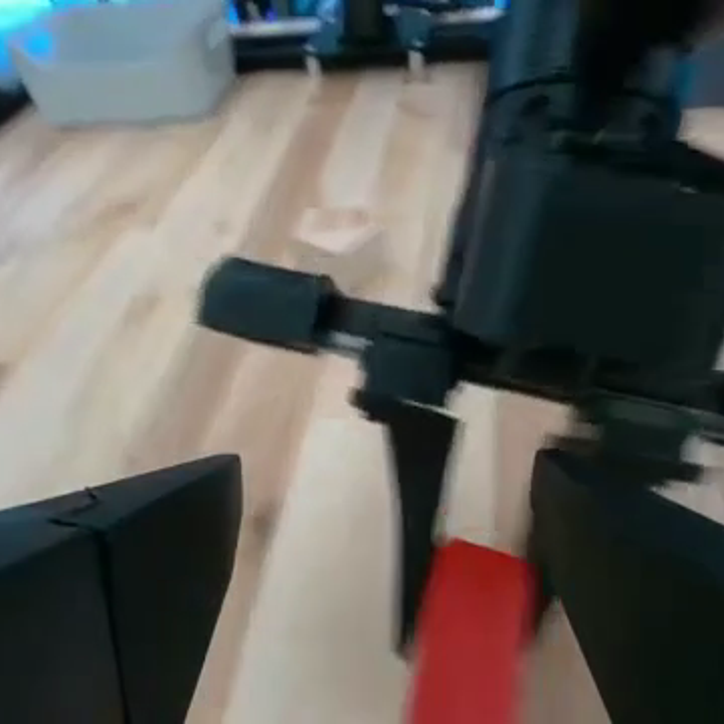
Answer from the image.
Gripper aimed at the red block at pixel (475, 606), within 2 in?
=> No.
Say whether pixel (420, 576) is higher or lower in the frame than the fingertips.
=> Lower.
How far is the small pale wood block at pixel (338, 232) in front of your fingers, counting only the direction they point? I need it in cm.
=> About 30.0 cm.
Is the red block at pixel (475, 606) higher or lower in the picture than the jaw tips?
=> Lower.
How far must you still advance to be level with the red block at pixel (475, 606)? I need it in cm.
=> About 4.3 cm.
